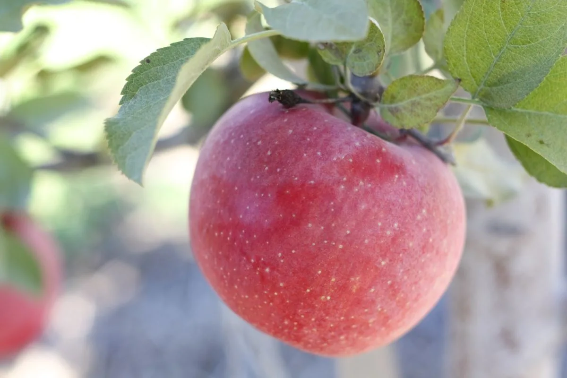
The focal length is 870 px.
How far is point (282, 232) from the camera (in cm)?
25.3
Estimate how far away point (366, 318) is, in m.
0.267
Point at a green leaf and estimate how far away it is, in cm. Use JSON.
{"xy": [158, 98], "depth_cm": 22.1}
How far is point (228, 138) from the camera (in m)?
0.270
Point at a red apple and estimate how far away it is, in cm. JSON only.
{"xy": [323, 227], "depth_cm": 25.0}
